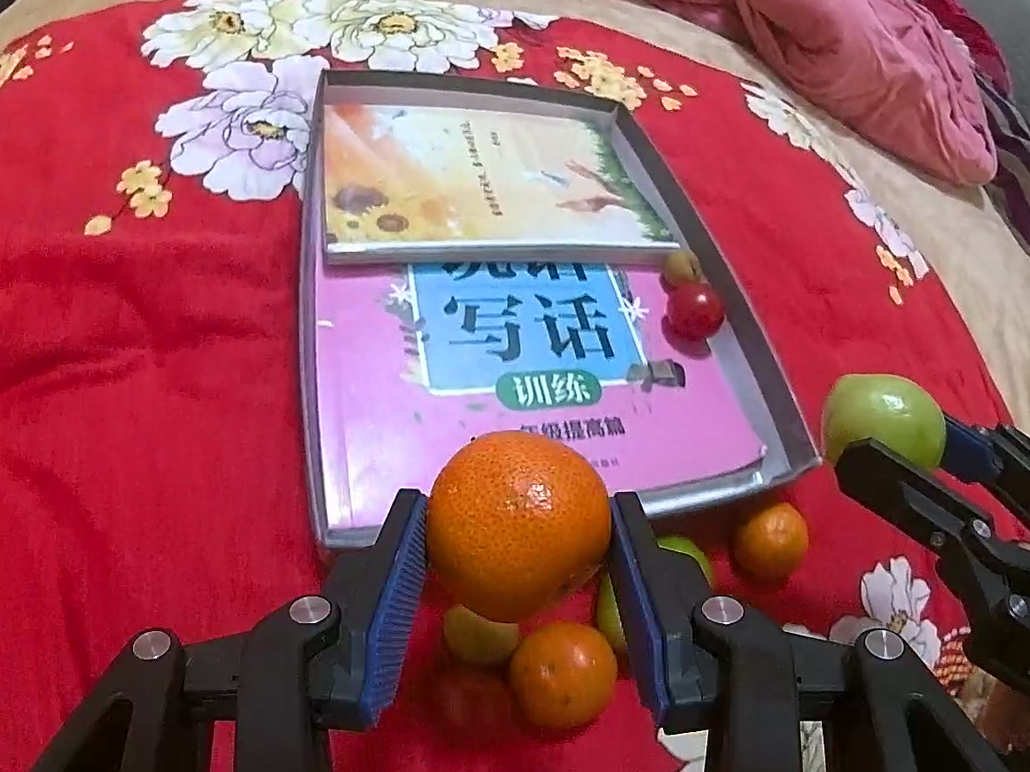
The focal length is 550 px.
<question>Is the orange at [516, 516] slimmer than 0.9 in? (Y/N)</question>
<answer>N</answer>
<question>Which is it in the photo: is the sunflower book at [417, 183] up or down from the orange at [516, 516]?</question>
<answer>up</answer>
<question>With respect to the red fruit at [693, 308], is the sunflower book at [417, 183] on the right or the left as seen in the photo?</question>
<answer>left</answer>
